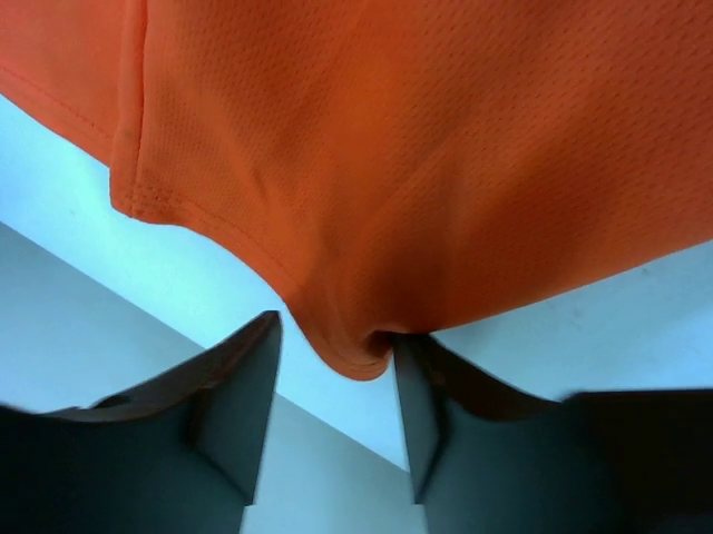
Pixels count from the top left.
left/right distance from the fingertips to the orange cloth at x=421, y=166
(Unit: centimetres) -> 2.1cm to the right
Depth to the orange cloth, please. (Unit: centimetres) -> 9.3cm
